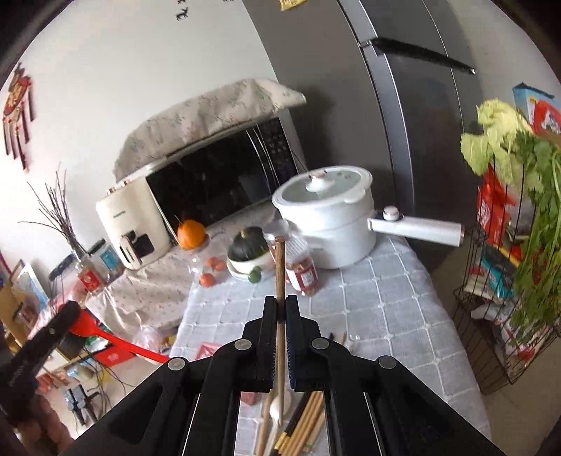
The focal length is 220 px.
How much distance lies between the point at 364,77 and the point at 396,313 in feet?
1.83

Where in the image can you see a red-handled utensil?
(116, 337)

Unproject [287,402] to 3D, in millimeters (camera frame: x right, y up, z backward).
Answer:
(8, -240, -272)

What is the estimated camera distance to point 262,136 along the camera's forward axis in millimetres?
581

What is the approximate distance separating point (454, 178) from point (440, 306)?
21.25 inches

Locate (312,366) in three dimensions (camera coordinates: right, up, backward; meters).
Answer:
(0.011, -0.044, -0.070)

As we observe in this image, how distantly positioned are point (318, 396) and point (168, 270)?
636 mm

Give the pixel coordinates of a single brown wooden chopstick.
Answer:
[279, 267]

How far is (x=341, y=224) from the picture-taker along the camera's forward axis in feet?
1.34

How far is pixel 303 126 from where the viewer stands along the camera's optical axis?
814 millimetres

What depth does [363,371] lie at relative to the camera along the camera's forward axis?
64mm

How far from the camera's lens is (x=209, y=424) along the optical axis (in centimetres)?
4.1

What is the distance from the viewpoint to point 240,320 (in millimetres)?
455

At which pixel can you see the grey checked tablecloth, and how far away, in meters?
(385, 316), 0.346 meters

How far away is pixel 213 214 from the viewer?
0.64 meters

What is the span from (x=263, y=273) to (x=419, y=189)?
474 millimetres

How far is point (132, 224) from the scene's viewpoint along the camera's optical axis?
1.926ft

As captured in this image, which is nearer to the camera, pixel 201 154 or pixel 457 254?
pixel 201 154

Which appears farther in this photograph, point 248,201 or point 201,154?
point 248,201

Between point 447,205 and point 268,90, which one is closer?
point 268,90
